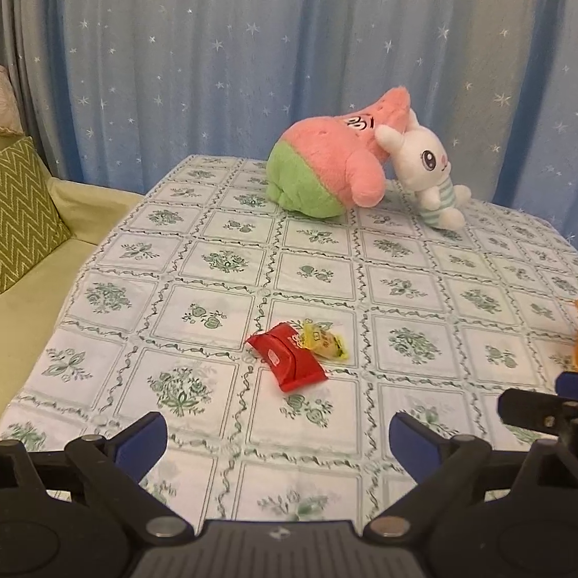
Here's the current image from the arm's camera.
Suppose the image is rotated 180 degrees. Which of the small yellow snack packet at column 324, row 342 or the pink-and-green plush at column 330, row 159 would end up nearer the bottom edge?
The pink-and-green plush.
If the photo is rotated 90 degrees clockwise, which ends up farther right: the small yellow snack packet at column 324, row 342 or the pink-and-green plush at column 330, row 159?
The pink-and-green plush.
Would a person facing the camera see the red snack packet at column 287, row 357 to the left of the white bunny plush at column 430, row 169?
No.
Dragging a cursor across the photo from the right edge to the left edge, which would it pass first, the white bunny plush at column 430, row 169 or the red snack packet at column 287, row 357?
The white bunny plush.
